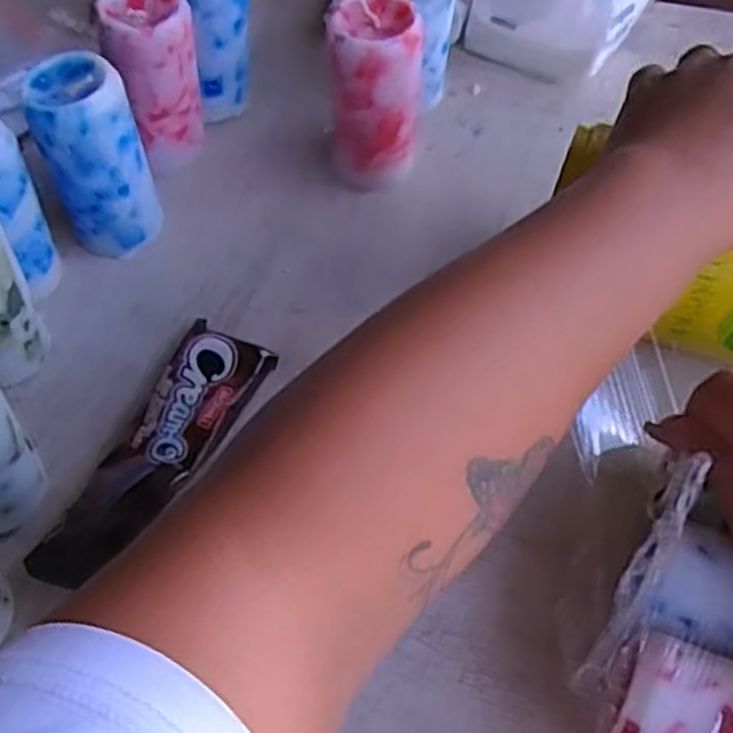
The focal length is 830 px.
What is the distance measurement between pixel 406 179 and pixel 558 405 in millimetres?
274

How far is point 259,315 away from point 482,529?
231 mm

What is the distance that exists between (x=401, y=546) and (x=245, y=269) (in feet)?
0.90

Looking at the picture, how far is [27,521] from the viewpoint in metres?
0.37

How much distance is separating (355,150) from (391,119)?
0.093 feet

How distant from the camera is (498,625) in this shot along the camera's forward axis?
0.35 meters

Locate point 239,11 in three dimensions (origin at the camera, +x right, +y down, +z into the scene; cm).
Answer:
(-7.5, -20.6, 49.5)

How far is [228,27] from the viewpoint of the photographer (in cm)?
49.5

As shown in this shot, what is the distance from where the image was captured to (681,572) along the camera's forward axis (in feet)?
1.05

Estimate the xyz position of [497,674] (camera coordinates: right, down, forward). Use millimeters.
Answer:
(54, 128, 339)

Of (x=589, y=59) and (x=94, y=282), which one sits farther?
(x=589, y=59)

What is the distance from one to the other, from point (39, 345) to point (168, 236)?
10.8 centimetres

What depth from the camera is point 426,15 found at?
48.8 cm

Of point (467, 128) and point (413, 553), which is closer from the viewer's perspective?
point (413, 553)

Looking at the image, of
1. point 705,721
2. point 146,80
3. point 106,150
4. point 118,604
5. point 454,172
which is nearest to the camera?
point 118,604

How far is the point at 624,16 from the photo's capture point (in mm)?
537

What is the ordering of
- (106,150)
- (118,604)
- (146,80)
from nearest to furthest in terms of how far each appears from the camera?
(118,604) → (106,150) → (146,80)

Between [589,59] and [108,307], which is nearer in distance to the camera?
[108,307]

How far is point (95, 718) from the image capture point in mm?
172

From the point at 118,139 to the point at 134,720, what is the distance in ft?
1.06

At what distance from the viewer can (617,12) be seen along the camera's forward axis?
20.84 inches

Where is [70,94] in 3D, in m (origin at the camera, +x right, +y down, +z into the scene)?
(-0.148, -0.135, 0.412)

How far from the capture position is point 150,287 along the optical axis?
0.47 metres
